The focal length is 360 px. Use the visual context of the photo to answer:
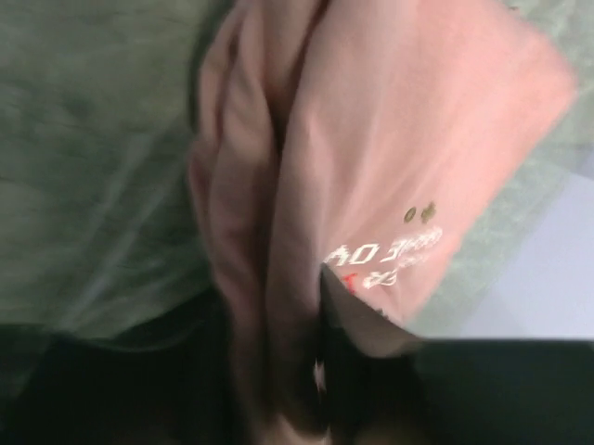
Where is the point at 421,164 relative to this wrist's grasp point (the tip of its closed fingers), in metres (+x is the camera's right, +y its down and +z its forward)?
(0.059, -0.043, 0.003)

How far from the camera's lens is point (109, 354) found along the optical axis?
0.152 feet

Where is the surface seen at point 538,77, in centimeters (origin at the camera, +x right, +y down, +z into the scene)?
(12.5, -7.6, 18.5)

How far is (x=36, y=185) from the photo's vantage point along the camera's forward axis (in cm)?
8.3

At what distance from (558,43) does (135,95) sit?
0.292 m

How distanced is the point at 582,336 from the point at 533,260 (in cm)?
15.0

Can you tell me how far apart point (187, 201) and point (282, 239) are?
33mm

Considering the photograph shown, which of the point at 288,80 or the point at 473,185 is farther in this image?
the point at 473,185

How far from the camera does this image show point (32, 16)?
6.7 cm

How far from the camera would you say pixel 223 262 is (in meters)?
0.110

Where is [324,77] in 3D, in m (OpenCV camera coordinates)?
(0.008, -0.039, 0.097)

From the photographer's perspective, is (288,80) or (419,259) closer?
(288,80)

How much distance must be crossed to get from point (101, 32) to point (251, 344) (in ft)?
0.306

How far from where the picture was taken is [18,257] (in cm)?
8.9

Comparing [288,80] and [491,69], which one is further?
[491,69]

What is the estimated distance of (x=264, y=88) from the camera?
97mm

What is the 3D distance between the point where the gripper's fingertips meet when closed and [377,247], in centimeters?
4.7

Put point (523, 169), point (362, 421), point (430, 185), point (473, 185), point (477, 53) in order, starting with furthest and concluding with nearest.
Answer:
point (523, 169) → point (473, 185) → point (430, 185) → point (477, 53) → point (362, 421)

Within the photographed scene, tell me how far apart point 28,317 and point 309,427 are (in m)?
0.093

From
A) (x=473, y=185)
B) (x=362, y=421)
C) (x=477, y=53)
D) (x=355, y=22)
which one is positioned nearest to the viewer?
(x=362, y=421)

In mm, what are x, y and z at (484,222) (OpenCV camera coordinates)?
(203, -2, 389)

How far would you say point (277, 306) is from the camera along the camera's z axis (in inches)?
4.40

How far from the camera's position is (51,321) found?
0.104 m

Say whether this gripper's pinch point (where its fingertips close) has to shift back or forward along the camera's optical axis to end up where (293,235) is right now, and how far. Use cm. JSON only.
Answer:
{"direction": "back", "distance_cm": 4.5}

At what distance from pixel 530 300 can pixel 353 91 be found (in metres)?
0.750

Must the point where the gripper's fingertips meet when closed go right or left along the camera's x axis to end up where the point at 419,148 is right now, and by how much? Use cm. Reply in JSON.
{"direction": "right", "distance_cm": 5.6}

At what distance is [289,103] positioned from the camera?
0.327ft
